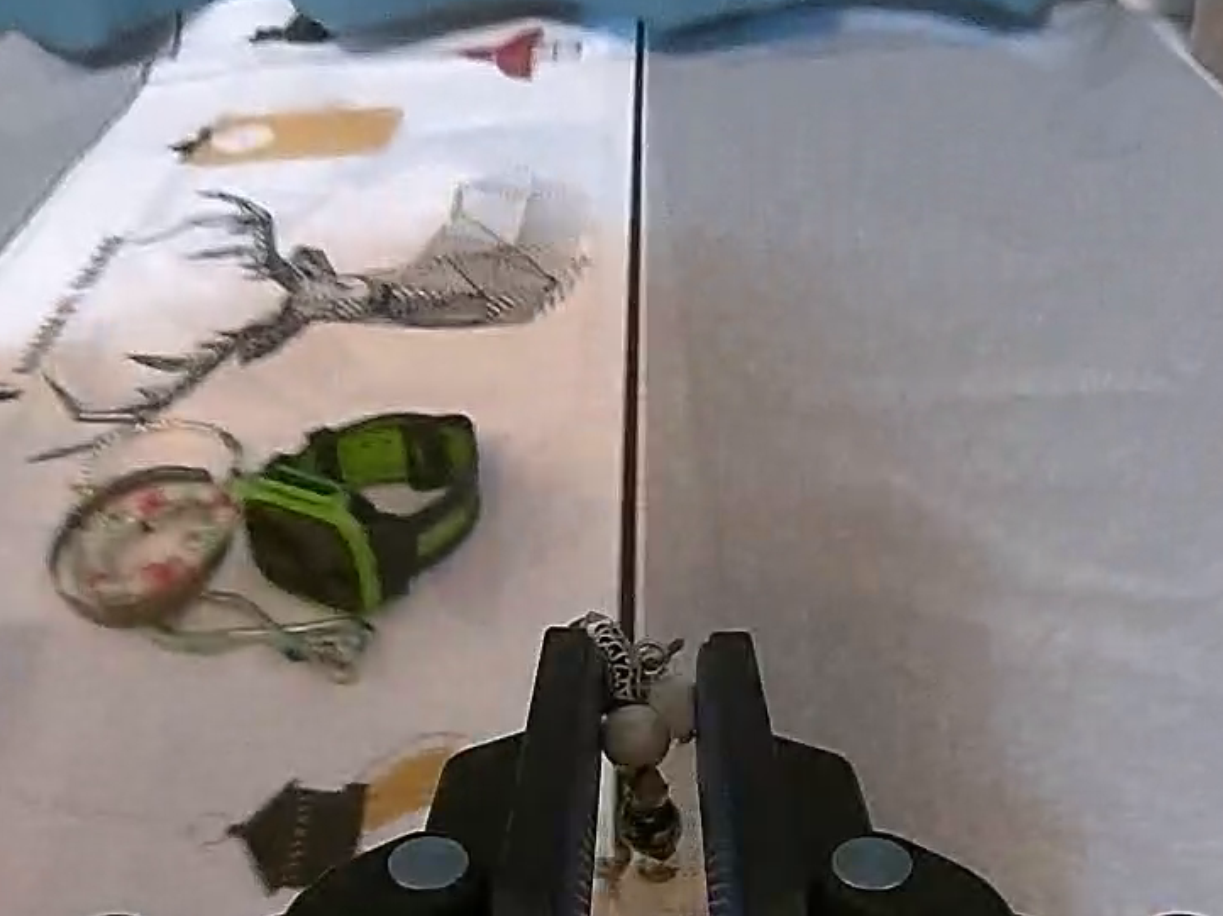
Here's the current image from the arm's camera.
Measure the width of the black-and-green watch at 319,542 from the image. 67 millimeters.
